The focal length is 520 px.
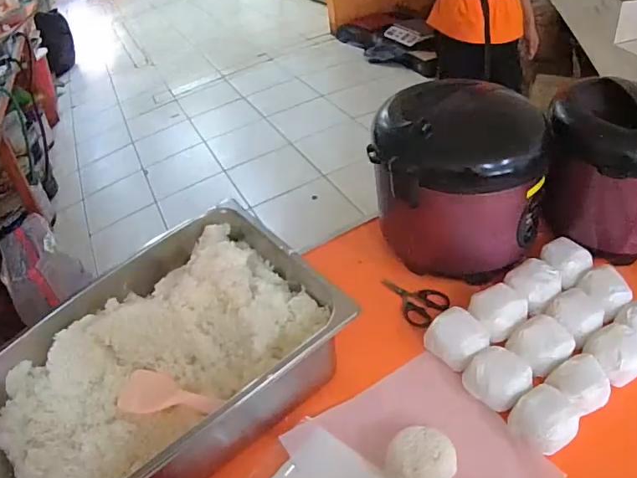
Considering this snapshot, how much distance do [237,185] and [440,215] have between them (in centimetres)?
191.6

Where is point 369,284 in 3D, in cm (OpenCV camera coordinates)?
(8.4, 7.5, 85.2)

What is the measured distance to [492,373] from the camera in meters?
0.609

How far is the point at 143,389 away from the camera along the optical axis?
610 millimetres

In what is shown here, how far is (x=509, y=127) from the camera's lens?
66.3 centimetres

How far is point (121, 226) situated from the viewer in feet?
7.900

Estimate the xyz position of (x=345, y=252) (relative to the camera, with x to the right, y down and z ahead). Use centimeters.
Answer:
(4.9, 2.4, 91.7)

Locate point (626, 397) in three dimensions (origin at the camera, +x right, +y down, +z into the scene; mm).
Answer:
(400, 211, 568)

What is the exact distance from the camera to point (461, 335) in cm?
65.2

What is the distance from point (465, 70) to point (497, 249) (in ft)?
3.863

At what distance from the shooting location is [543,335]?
25.28 inches

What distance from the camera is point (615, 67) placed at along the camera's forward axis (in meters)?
1.935

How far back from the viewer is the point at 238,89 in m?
3.531

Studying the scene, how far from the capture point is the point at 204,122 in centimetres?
318.5
